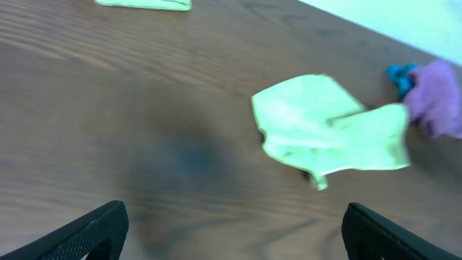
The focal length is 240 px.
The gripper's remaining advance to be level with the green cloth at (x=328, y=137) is 26.0 centimeters.
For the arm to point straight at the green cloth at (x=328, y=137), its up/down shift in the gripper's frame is 10.2 centimeters down.
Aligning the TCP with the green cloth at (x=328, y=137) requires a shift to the right.
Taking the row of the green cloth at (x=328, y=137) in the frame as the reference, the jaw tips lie below it.
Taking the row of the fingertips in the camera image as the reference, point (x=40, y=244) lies below it.
